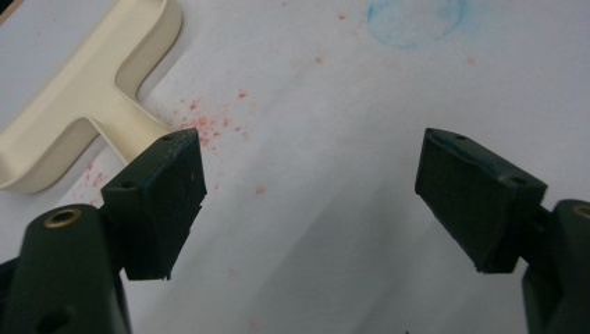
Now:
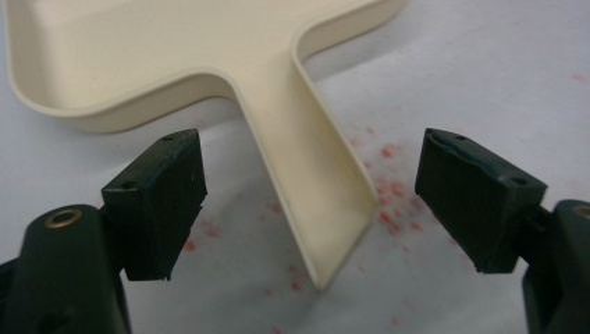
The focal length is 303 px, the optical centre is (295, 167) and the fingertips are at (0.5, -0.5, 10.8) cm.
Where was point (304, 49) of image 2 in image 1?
[126, 81]
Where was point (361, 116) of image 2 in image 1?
[184, 110]
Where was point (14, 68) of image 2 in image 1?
out of view
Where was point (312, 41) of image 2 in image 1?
[130, 74]
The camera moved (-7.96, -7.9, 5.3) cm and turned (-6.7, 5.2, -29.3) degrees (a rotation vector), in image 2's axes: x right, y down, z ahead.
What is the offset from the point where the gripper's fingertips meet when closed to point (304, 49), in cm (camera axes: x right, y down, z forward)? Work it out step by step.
Match in image 1: (126, 81)
Lens distortion: small
Corrected for the turn = (126, 81) rotated by (6.7, -5.2, 29.3) degrees = (160, -52)
Disparity in x = 160 - 304 = -144 px
Pixels from centre = 160 - 295 = -135 px
Depth = (focal length · move right - pixels from centre · move ahead) / disparity = (303 · (-7.96) - (-135) · 5.3) / (-144) = (-2411.88 - (-715.5)) / (-144) = -1696.38 / (-144) = 11.8 cm
Right of the camera = (x - centre x) · depth / focal length = (304 - 295) · 11.8 / 303 = 0.4 cm
Down from the camera = (y - centre y) · depth / focal length = (49 - 167) · 11.8 / 303 = -4.6 cm
Offset = (right, down, depth) - fingertips = (0.4, -4.6, 11.8) - (0.5, -0.5, 10.8) = (-0.1, -4.1, 1.0) cm
Between the fingers? no
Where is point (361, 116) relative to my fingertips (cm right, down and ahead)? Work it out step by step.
Match in image 1: (184, 110)
Lens distortion: small
Corrected for the turn = (184, 110) rotated by (6.7, -5.2, 29.3) degrees = (203, 13)
Disparity in x = 203 - 361 = -158 px
Pixels from centre = 203 - 295 = -92 px
Depth = (focal length · move right - pixels from centre · move ahead) / disparity = (303 · (-7.96) - (-92) · 5.3) / (-158) = (-2411.88 - (-487.6)) / (-158) = -1924.28 / (-158) = 12.2 cm
Right of the camera = (x - centre x) · depth / focal length = (361 - 295) · 12.2 / 303 = 2.7 cm
Down from the camera = (y - centre y) · depth / focal length = (116 - 167) · 12.2 / 303 = -2.1 cm
Offset = (right, down, depth) - fingertips = (2.7, -2.1, 12.2) - (0.5, -0.5, 10.8) = (2.2, -1.6, 1.4) cm
Between the fingers? no
